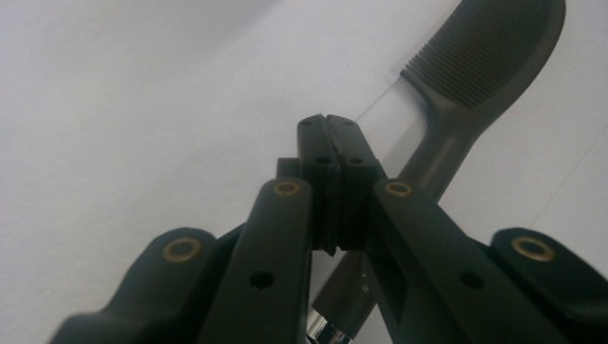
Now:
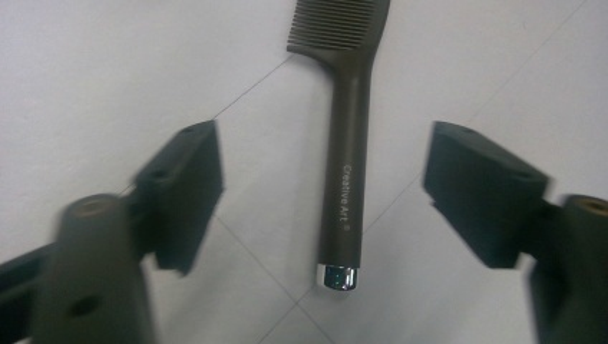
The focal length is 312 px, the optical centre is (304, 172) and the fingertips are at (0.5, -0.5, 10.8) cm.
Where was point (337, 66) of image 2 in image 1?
[442, 116]
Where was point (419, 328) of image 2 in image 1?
out of view
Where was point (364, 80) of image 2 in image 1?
[465, 143]
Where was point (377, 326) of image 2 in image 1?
out of view
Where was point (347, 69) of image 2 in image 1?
[449, 123]
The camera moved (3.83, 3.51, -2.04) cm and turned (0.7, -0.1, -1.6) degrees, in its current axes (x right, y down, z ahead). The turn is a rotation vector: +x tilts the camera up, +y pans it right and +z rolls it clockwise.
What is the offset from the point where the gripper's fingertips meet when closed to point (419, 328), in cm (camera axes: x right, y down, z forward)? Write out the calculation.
Same point in image 1: out of view, so can't triangulate
Estimated depth ≈ 15.0 cm
Right of the camera = (x − centre x) × depth ÷ focal length = (419 − 304) × 15.0 ÷ 312 = 5.5 cm
Down from the camera = (y − centre y) × depth ÷ focal length = (328 − 172) × 15.0 ÷ 312 = 7.5 cm
Offset = (right, down, depth) − fingertips = (5.5, 7.5, 15.0) − (0.5, -0.5, 10.8) = (5.0, 8.0, 4.2) cm
Would the fingertips close on that exact spot? no
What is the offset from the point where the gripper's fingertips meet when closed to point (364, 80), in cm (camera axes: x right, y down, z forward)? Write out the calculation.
Same point in image 1: (465, 143)
Lens distortion: small
Without the rotation = (465, 143) rotated by (-0.7, 0.1, 1.6) degrees = (466, 151)
Disparity in x = 466 − 364 = 102 px
Pixels from centre = 466 − 304 = 162 px
Depth = (focal length × move right − pixels from centre × move ahead) ÷ disparity = (312 × 3.83 − 162 × (-2.04)) ÷ 102 = (1194.96 − (-330.48)) ÷ 102 = 1525.44 ÷ 102 = 15.0 cm
Right of the camera = (x − centre x) × depth ÷ focal length = (364 − 304) × 15.0 ÷ 312 = 2.9 cm
Down from the camera = (y − centre y) × depth ÷ focal length = (80 − 172) × 15.0 ÷ 312 = -4.4 cm
Offset = (right, down, depth) − fingertips = (2.9, -4.4, 15.0) − (0.5, -0.5, 10.8) = (2.4, -3.9, 4.2) cm
Would the fingertips close on that exact spot? no
